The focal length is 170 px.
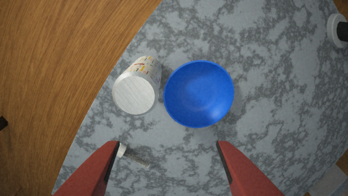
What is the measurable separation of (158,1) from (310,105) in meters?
0.795

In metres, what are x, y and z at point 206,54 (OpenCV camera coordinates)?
(0.059, -0.078, 0.303)

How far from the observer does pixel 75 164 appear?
1.279ft

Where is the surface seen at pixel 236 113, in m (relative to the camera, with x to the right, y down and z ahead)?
(0.133, 0.033, 0.350)

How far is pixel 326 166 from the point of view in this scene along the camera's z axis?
467 millimetres

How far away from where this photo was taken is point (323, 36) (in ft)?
0.945

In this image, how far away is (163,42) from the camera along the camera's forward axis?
0.958 ft

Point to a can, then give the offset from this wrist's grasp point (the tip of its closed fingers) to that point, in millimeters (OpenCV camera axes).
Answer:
[138,87], offset (-33, -45, 59)

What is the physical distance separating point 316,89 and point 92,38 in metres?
0.997

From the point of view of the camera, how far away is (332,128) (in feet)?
1.286

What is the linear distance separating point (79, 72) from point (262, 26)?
37.35 inches

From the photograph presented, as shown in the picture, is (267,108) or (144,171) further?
(144,171)

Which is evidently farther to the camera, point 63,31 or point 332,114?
point 63,31

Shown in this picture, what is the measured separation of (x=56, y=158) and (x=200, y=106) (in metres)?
1.376

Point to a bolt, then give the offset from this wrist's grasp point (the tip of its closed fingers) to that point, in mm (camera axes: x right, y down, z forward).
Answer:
(131, 156), offset (-88, 95, 235)

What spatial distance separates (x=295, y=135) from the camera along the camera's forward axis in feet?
1.264

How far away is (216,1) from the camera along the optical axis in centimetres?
26.7

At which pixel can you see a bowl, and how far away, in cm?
(198, 94), 32.6 cm

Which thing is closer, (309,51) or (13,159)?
(309,51)

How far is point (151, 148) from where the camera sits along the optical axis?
0.373 m
